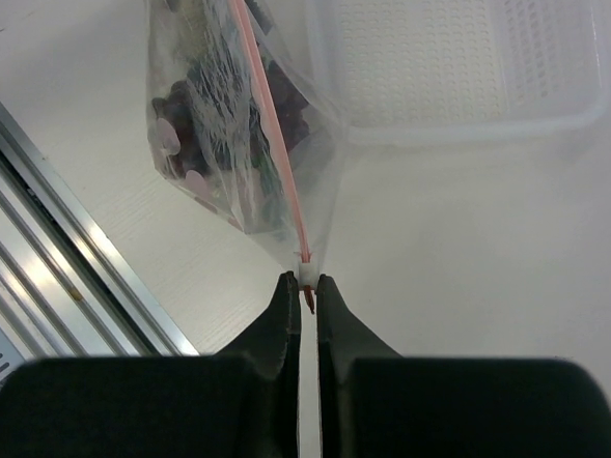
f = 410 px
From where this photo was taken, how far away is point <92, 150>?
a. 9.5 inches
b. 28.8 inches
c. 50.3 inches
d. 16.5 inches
d.
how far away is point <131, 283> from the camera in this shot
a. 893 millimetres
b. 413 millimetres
b.
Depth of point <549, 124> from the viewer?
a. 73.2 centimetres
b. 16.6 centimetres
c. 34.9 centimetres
c.
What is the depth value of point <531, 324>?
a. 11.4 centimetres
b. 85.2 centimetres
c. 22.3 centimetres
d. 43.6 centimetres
d.
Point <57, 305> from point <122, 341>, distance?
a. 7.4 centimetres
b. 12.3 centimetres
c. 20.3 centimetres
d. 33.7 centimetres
a.
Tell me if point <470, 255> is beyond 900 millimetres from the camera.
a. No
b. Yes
a.
